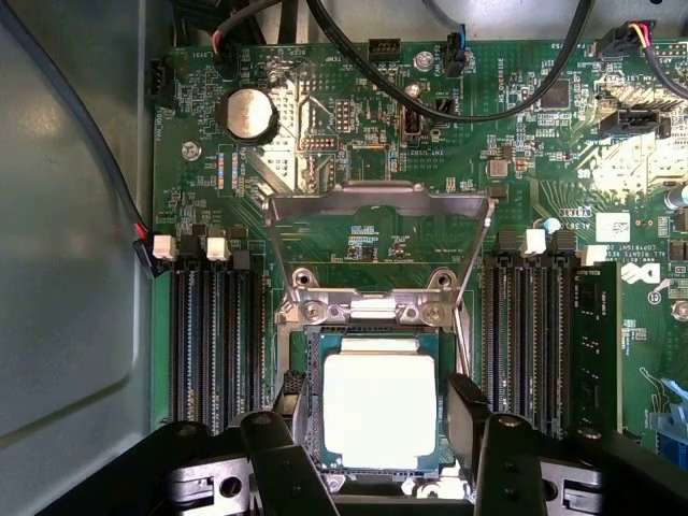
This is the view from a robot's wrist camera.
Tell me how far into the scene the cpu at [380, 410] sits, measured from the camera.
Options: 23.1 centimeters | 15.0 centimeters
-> 15.0 centimeters
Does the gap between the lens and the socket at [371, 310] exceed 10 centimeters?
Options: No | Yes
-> Yes
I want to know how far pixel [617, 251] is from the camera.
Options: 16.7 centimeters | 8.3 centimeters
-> 16.7 centimeters
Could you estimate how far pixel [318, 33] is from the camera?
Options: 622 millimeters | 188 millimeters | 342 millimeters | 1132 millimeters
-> 188 millimeters
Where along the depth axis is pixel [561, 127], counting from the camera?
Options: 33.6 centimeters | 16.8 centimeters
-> 16.8 centimeters
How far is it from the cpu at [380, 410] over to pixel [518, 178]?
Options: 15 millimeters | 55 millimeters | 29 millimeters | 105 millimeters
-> 105 millimeters
